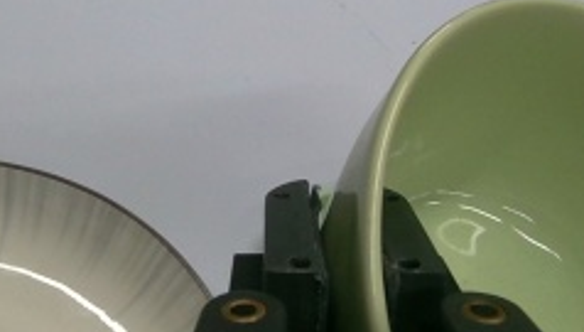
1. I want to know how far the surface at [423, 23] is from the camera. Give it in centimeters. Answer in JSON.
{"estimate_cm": 36.8}
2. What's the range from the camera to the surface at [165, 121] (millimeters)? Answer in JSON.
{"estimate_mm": 243}
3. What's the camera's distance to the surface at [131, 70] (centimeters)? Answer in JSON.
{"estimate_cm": 25.5}
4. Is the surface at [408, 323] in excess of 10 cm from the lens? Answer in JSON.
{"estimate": false}
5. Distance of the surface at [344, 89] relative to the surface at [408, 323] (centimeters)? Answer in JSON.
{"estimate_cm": 23.8}
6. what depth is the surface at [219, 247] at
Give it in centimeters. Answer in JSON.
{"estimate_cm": 21.4}
